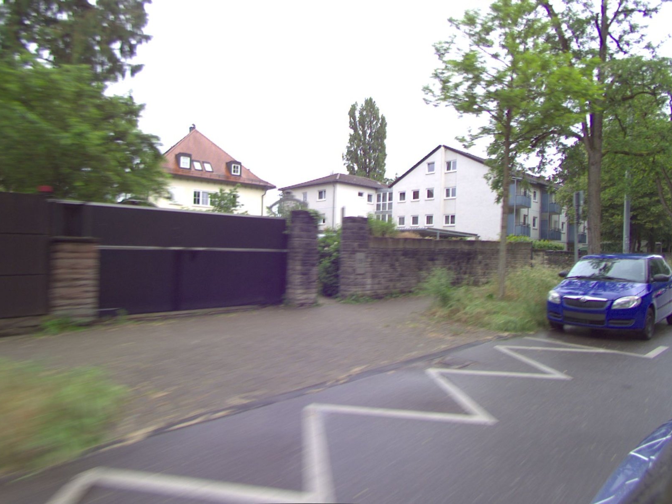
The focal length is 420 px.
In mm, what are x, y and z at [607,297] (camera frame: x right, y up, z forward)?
(4715, -768, 7603)

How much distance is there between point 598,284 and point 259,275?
22.3 ft

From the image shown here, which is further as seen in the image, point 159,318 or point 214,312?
point 214,312

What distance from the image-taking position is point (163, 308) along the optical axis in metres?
8.08

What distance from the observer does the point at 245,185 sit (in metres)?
42.4

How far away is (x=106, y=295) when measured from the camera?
739 centimetres

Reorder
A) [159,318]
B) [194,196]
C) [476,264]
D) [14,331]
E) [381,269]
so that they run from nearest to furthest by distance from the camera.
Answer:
1. [14,331]
2. [159,318]
3. [381,269]
4. [476,264]
5. [194,196]

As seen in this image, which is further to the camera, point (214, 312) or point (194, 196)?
point (194, 196)

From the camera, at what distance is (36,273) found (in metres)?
6.20

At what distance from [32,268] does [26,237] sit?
46cm

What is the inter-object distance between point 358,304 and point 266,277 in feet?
7.95

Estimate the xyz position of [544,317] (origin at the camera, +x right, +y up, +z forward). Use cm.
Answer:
(430, -131, 898)

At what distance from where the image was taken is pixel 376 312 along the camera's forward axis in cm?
930

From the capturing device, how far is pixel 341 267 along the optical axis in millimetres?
11462

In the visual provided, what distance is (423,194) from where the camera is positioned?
46675mm

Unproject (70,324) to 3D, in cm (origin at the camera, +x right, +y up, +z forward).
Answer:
(-433, -113, 654)

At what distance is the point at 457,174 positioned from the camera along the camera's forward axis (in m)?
44.5

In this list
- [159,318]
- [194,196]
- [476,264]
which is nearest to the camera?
[159,318]

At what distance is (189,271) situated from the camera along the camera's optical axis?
27.7 feet

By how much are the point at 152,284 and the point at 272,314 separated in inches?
95.9

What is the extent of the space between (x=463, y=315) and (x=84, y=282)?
7142mm

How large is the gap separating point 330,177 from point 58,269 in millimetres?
46615

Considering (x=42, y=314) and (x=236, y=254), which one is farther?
(x=236, y=254)
